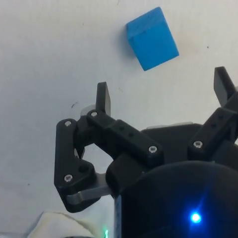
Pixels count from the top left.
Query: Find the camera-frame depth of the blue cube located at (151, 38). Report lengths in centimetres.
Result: 36.0 cm
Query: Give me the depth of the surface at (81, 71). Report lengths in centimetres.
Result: 44.7 cm
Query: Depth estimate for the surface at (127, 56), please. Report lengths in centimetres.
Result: 43.3 cm
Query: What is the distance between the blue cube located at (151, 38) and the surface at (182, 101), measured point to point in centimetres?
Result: 14.9 cm
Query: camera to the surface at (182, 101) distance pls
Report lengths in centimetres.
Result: 47.8 cm
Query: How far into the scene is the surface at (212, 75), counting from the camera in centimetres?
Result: 45.0 cm
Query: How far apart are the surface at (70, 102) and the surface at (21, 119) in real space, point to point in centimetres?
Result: 9.0 cm
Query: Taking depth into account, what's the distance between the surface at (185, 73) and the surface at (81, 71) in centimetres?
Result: 15.4 cm
